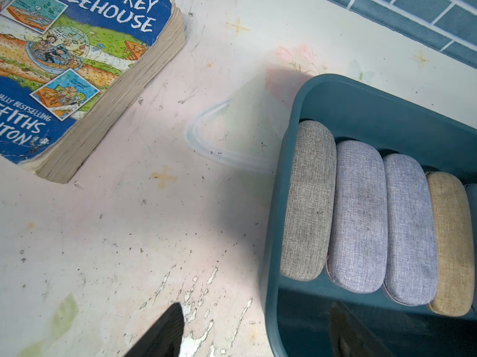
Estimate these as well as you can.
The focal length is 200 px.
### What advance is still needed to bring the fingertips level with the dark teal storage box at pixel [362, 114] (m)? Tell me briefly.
Estimated 0.173 metres.

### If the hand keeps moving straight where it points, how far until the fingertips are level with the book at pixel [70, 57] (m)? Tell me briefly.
Approx. 0.149 metres.

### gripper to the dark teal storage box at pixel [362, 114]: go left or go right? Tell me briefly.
Hmm, right.

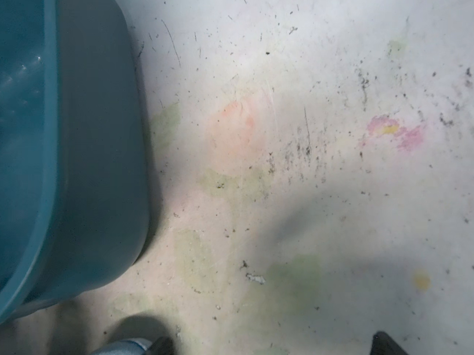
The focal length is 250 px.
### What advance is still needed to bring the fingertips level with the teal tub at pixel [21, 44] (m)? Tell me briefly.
Estimated 0.202 metres.

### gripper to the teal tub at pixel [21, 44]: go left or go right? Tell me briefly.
Hmm, left.

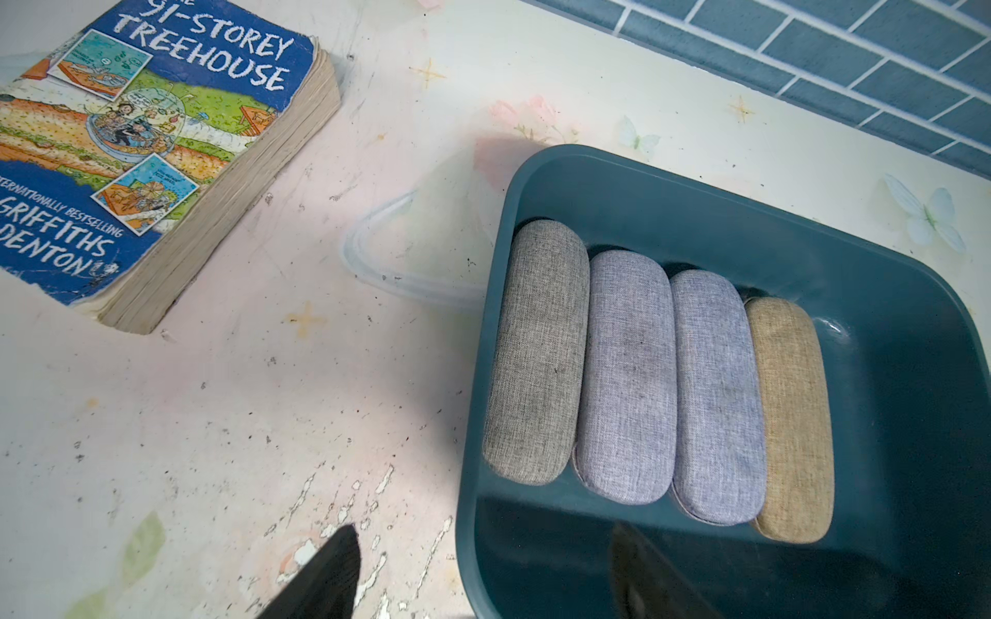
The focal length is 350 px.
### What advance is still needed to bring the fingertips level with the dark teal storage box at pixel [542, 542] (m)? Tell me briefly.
Estimated 0.073 metres.

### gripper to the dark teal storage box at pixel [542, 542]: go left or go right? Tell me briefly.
Hmm, right.

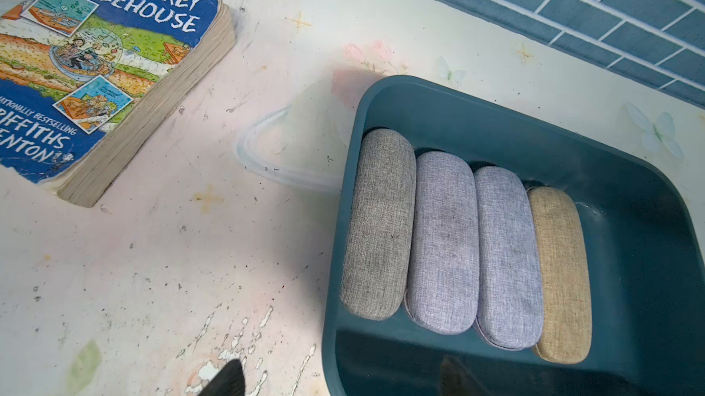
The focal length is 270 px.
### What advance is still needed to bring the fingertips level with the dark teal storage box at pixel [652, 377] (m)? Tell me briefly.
Estimated 0.094 metres.

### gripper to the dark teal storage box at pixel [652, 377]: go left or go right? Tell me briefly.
Hmm, right.

